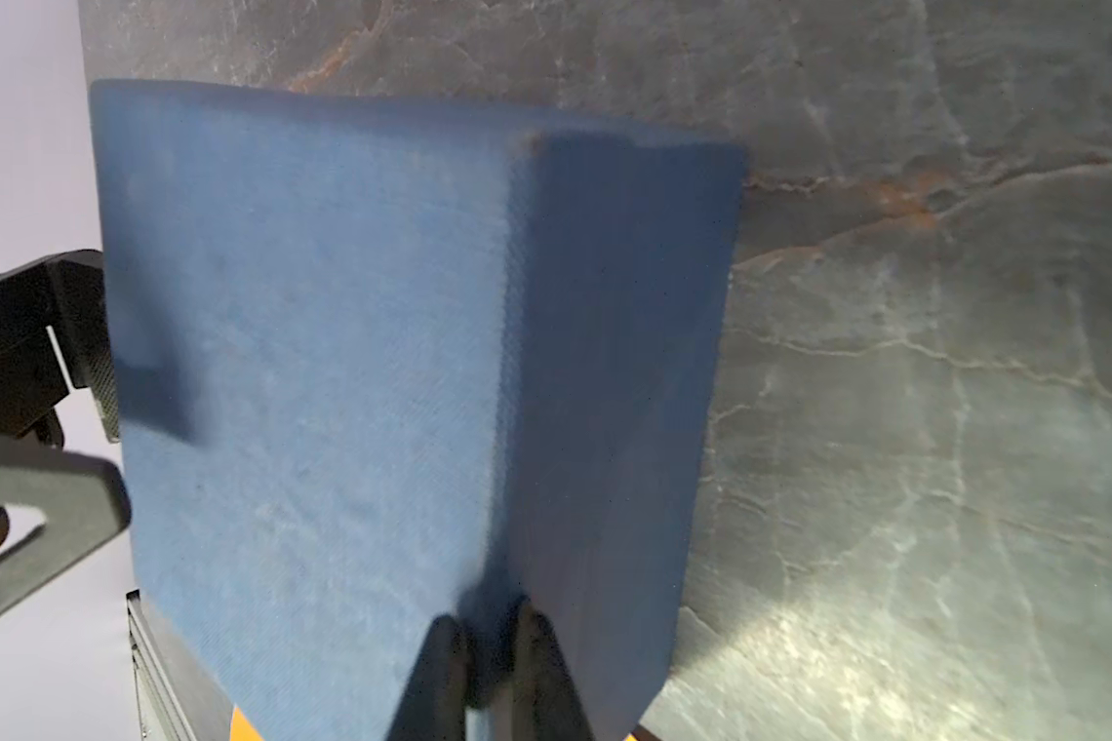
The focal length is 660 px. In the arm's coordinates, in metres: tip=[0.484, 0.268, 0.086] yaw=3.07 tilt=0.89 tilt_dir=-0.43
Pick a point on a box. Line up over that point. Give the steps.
Box: at (332, 321)
Spot straight below the gripper: (590, 578)
Gap right in the image ≈ -0.029 m
Gap up in the image ≈ 0.041 m
Image right, in the arm's axes = (cos(yaw), sin(yaw)) = (cos(3.07), sin(3.07)) = (-0.997, 0.072)
Image up, in the arm's axes = (-sin(yaw), cos(yaw)) = (-0.072, -0.997)
Move = gap right * image right + gap up * image up = -0.029 * (-0.997, 0.072) + 0.041 * (-0.072, -0.997) = (0.026, -0.043) m
Target = tip + move = (0.484, 0.268) + (0.026, -0.043) = (0.510, 0.225) m
Distance to move = sqrt(0.026^2 + (-0.043)^2) = 0.050 m
Already lined up (within 0.02 m)? 0.050 >= 0.02, so no
